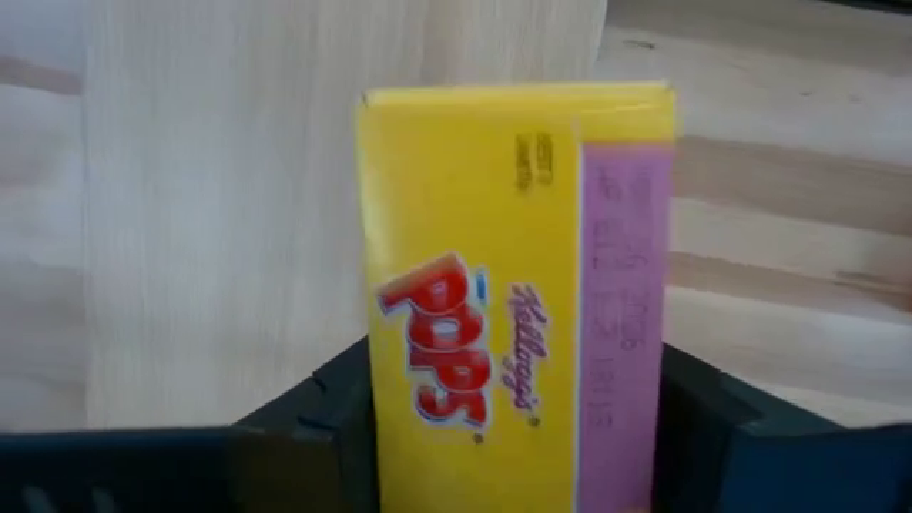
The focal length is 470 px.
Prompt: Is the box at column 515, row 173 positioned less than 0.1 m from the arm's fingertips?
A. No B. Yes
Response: B

